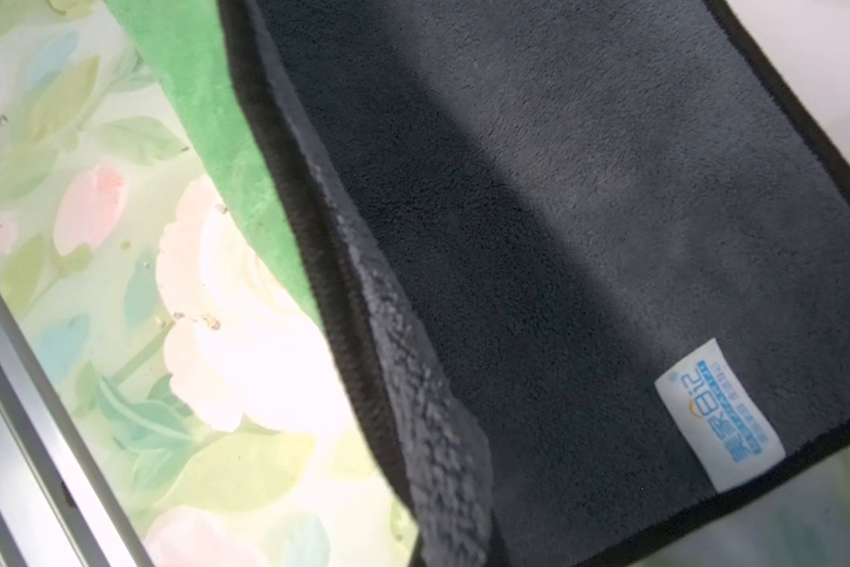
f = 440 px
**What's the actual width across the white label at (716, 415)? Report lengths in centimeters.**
2.6 centimeters.

